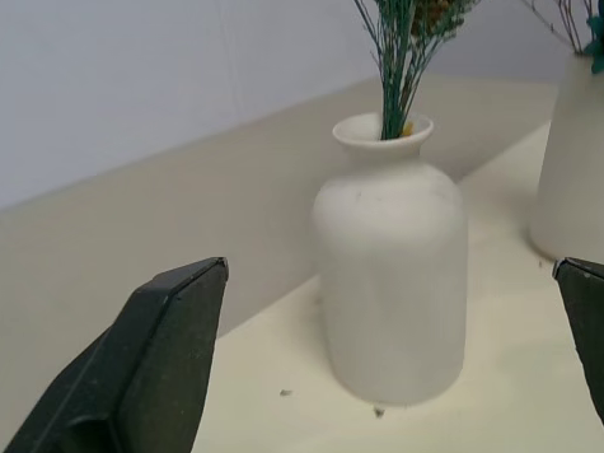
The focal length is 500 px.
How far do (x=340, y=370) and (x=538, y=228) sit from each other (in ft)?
0.607

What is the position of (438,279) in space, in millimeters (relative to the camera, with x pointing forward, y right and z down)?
(226, 63, 24)

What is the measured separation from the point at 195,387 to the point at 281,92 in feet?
2.225

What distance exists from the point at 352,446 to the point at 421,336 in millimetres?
64

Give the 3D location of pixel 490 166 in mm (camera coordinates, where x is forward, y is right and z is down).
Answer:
(494, 190, -61)

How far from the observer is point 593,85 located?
28.1 centimetres

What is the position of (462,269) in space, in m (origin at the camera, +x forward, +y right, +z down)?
(0.239, 0.078, 0.021)

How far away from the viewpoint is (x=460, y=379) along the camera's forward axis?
265mm

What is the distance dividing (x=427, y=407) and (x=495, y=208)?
22.5 cm

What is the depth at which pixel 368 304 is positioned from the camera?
229 millimetres

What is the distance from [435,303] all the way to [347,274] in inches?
1.75

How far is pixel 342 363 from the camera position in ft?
0.859

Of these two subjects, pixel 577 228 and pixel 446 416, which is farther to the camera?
pixel 577 228

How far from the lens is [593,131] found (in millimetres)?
289

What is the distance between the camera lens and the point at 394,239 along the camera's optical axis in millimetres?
213

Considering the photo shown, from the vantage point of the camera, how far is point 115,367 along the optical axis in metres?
0.066

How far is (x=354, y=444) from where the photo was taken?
0.241 m

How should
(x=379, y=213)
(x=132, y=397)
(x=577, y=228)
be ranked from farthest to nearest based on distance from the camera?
1. (x=577, y=228)
2. (x=379, y=213)
3. (x=132, y=397)

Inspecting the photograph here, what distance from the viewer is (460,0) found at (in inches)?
8.54

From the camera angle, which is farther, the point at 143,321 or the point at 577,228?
the point at 577,228

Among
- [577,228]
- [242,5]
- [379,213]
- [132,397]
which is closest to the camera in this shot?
[132,397]

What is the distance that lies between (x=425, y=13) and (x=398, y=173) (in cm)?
7.1

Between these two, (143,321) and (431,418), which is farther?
(431,418)
